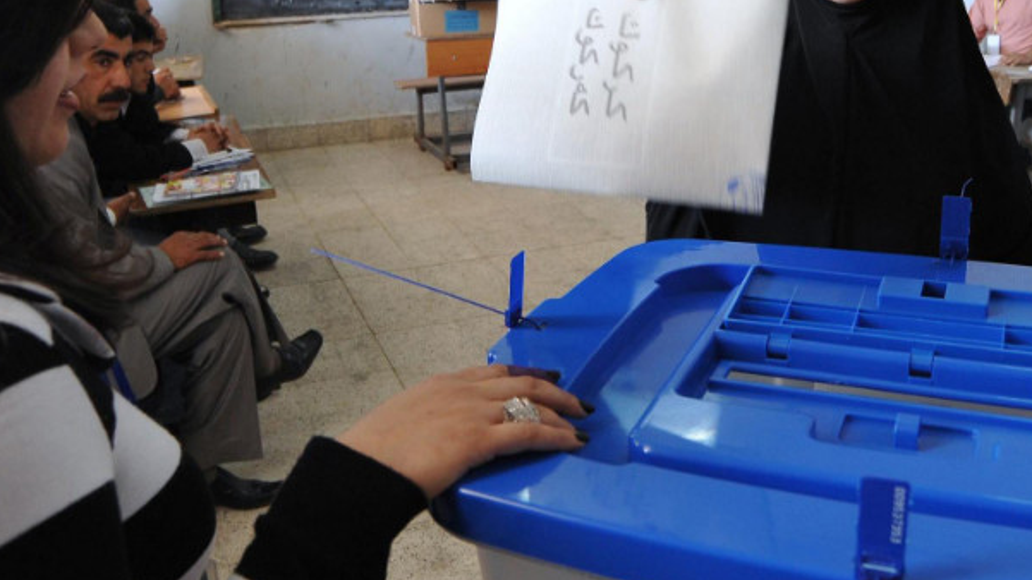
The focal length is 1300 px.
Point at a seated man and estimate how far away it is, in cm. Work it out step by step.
Location: (179, 306)
Opposite edges: (79, 24), (268, 501)
Apparent span = √((268 − 79)² + (501 − 24)²) = 513 px
True span ≈ 118.1 cm
Distance = focal length × true span ÷ apparent span = 1300 × 118.1 ÷ 513 = 299.3 cm
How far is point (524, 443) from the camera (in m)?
1.29
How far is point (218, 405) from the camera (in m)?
3.01
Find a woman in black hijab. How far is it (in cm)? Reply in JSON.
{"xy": [859, 55], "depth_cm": 198.2}
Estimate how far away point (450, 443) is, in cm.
128.0
